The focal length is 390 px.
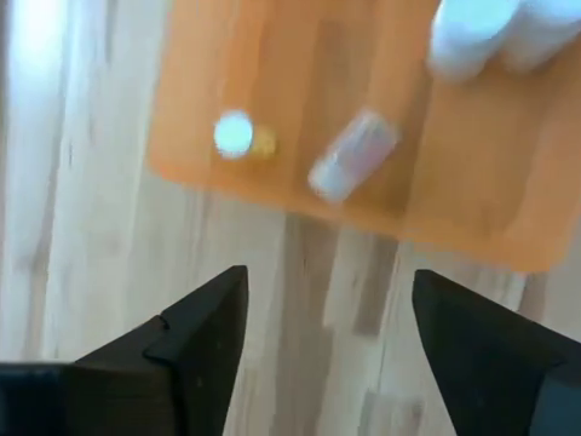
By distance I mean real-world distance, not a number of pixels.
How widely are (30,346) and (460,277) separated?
0.421 meters

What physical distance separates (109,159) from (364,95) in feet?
0.761

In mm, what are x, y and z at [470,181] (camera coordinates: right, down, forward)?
(126, -26, 271)

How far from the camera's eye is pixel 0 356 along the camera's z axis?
41.9cm

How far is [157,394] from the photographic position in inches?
2.14

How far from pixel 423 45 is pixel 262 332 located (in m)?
0.254

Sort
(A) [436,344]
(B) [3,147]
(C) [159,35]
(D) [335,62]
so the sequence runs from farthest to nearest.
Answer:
1. (B) [3,147]
2. (C) [159,35]
3. (D) [335,62]
4. (A) [436,344]

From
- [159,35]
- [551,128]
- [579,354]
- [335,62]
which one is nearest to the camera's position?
[579,354]

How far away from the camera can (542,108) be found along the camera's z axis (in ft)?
0.833

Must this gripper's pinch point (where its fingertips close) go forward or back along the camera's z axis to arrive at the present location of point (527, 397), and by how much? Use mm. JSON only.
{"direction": "back", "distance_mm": 49}

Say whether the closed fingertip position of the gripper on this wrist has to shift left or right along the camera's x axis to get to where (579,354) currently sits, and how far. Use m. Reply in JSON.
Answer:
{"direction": "right", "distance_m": 0.034}

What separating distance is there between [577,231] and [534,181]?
4.5 cm

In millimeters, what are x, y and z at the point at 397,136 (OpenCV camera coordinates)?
(78, -59, 284)

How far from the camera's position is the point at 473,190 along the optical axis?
271 millimetres

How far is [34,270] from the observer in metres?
0.395

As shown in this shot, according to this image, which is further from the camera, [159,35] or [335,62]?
[159,35]

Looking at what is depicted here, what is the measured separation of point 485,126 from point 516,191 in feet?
0.162

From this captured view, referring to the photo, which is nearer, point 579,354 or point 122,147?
point 579,354

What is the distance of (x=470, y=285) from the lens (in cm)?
28.0

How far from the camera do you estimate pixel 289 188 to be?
309 millimetres

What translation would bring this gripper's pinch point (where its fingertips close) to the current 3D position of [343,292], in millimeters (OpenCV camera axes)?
(29, 38, 198)

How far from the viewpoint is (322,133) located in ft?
0.982

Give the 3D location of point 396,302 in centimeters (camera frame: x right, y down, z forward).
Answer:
(8.1, 6.4, 29.6)

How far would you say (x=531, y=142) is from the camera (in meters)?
0.258

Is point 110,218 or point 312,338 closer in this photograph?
point 312,338

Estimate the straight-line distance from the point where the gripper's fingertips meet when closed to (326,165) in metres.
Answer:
0.171

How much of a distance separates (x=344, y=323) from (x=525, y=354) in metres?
0.256
